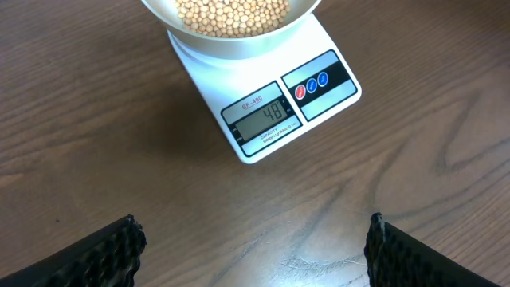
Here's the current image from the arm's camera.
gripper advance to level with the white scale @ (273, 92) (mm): 196
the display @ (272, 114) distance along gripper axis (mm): 184
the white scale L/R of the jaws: right
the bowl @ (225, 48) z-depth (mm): 206
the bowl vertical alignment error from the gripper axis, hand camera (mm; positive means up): +50
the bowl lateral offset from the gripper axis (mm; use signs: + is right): -25
